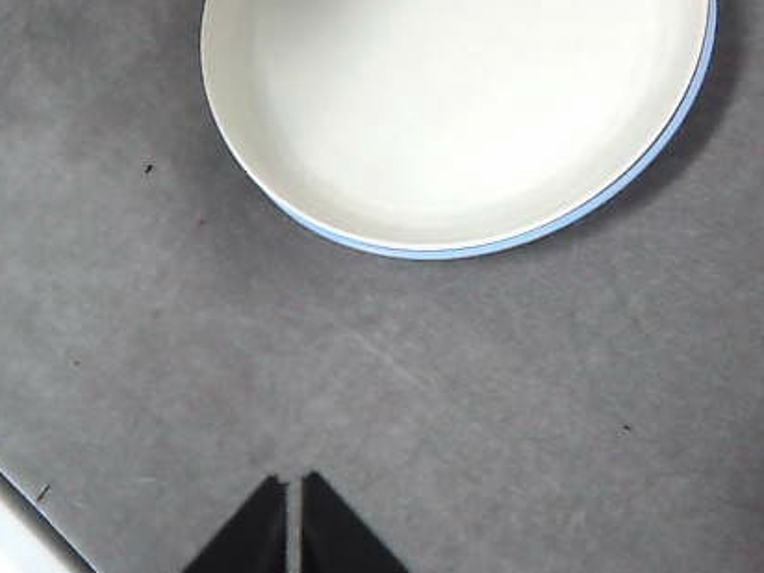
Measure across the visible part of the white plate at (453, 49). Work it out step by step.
Actual size ≈ 20.6 cm
Edges: (203, 58), (707, 58)
Size in pixels = 707 - 203 = 504 px
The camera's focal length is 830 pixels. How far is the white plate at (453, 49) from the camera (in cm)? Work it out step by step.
Distance from the camera = focal length * actual size / size in pixels = 830 * 20.6 / 504 = 33.9 cm
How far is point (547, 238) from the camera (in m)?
0.333
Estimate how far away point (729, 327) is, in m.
0.301
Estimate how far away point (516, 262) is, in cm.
33.4
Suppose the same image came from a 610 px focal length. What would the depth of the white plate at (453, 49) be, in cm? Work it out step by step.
Distance from the camera = focal length * actual size / size in pixels = 610 * 20.6 / 504 = 24.9 cm
